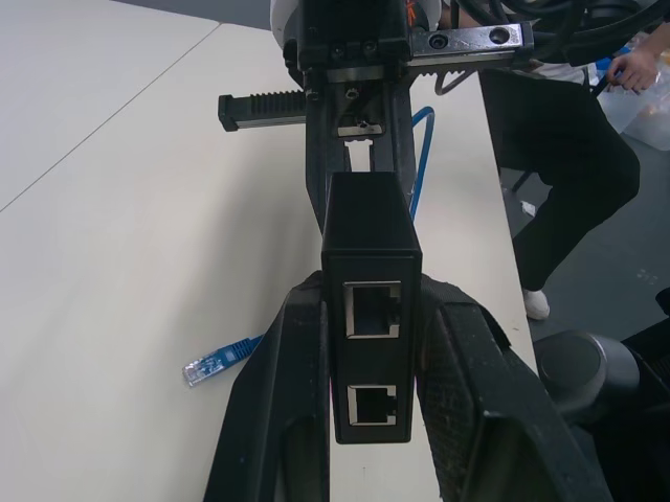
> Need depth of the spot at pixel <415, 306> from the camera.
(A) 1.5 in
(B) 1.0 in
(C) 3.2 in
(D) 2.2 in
C
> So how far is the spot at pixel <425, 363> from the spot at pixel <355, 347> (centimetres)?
1.5 cm.
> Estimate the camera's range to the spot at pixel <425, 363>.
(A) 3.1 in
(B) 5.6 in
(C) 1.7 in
A
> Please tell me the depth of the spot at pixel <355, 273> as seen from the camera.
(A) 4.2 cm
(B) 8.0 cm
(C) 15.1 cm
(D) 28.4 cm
B
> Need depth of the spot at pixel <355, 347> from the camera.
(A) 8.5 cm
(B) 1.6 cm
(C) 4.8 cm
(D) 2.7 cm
A
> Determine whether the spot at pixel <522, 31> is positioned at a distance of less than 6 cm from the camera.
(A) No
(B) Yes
A
